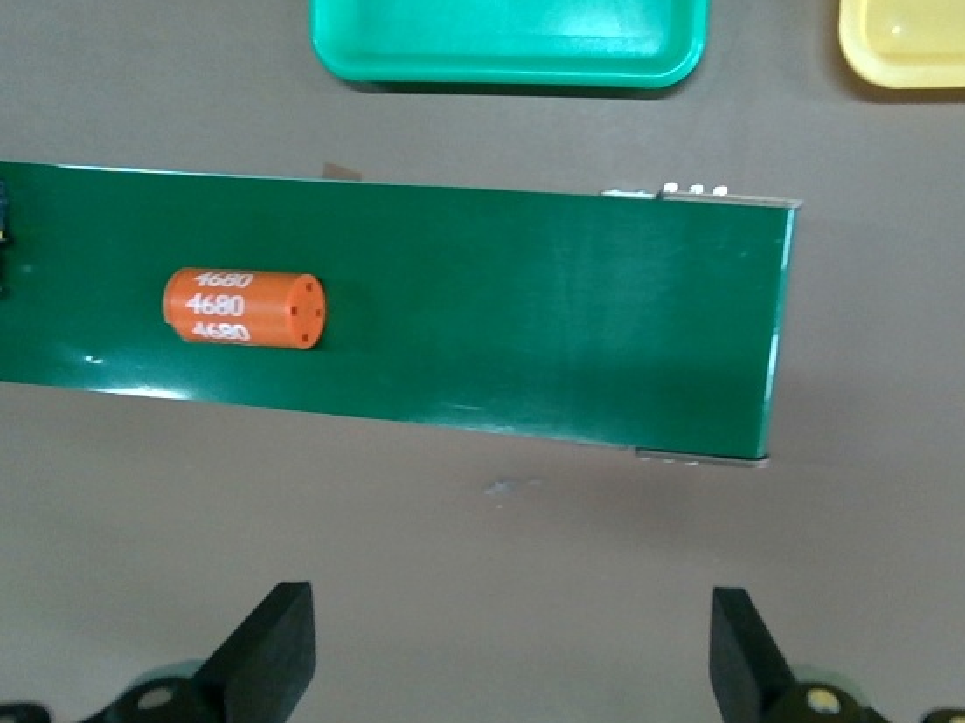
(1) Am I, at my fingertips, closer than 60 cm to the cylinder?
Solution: Yes
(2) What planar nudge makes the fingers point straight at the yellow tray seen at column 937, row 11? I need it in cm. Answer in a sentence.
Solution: Relative to where the gripper currently aims, the yellow tray seen at column 937, row 11 lies 24.1 cm right and 24.2 cm up.
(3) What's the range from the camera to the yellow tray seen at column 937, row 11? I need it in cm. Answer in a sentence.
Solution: The distance from the camera to the yellow tray seen at column 937, row 11 is 40.9 cm.
